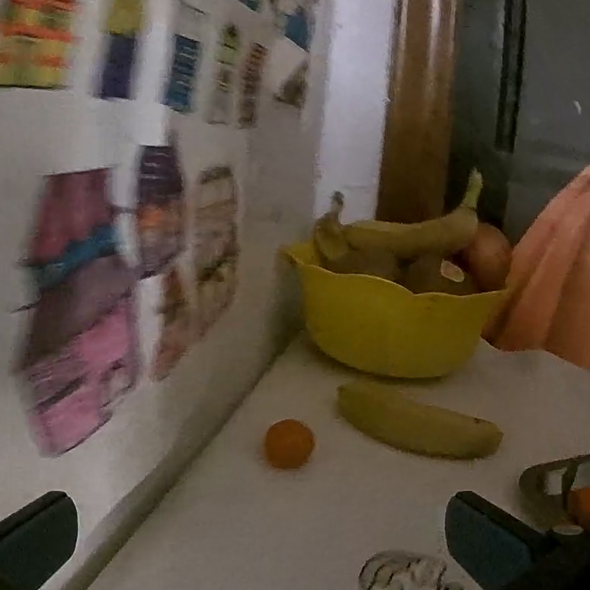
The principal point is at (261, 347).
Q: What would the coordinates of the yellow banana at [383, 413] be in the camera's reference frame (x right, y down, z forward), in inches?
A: (3.5, 1.5, 15.8)
